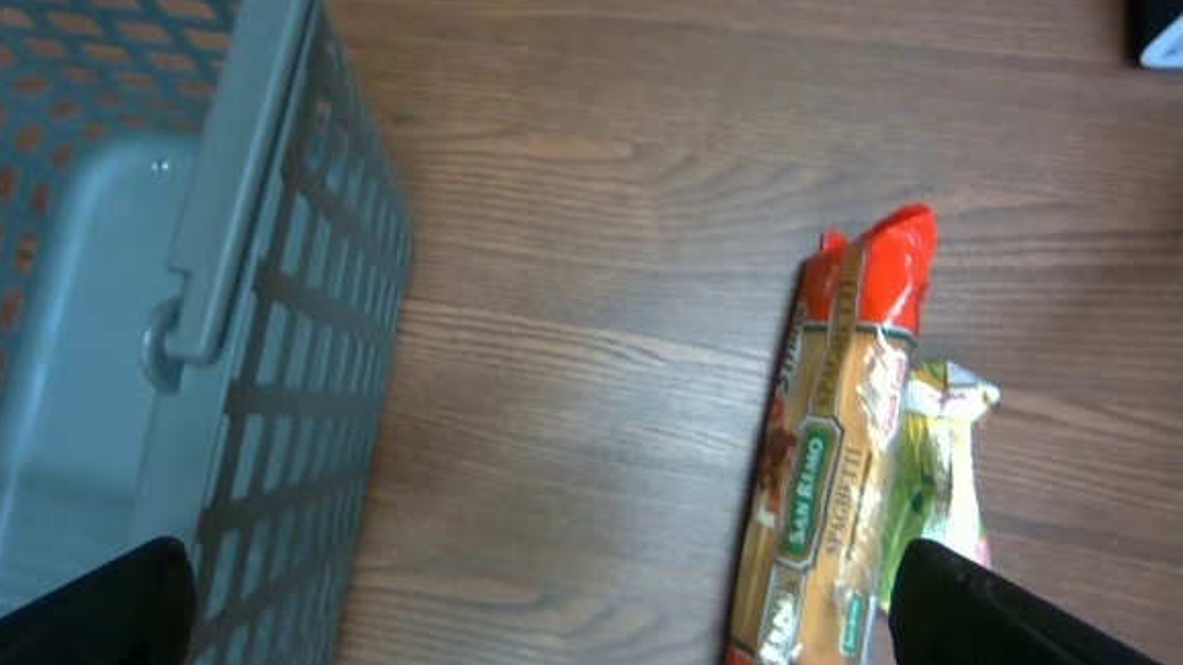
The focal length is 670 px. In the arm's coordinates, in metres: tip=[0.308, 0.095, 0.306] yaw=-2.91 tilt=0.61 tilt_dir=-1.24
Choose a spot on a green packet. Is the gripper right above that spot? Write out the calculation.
Green packet: pixel (952, 397)
Where the gripper would land: (567, 475)
Offset right in the image ≈ 0.201 m
Offset up in the image ≈ 0.044 m
Image right, in the arm's axes = (cos(yaw), sin(yaw)) = (cos(-2.91), sin(-2.91)) = (-0.973, -0.230)
Image up, in the arm's axes = (-sin(yaw), cos(yaw)) = (0.230, -0.973)
Move = offset right × image right + offset up × image up = 0.201 × (-0.973, -0.230) + 0.044 × (0.230, -0.973) = (-0.185, -0.089) m
Goal = tip + move = (0.308, 0.095) + (-0.185, -0.089) = (0.123, 0.006) m
Distance to move = √((-0.185)² + (-0.089)²) = 0.205 m
Lined up (within 0.02 m)? 0.205 ≥ 0.02, so no
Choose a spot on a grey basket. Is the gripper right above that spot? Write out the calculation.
Grey basket: pixel (140, 271)
Where the gripper would land: (567, 475)
Offset right in the image ≈ -0.285 m
Offset up in the image ≈ 0.131 m
Image right, in the arm's axes = (cos(yaw), sin(yaw)) = (cos(-2.91), sin(-2.91)) = (-0.973, -0.230)
Image up, in the arm's axes = (-sin(yaw), cos(yaw)) = (0.230, -0.973)
Move = offset right × image right + offset up × image up = -0.285 × (-0.973, -0.230) + 0.131 × (0.230, -0.973) = (0.307, -0.062) m
Goal = tip + move = (0.308, 0.095) + (0.307, -0.062) = (0.615, 0.033) m
Distance to move = √(0.307² + (-0.062)²) = 0.313 m
Lined up (within 0.02 m)? 0.313 ≥ 0.02, so no
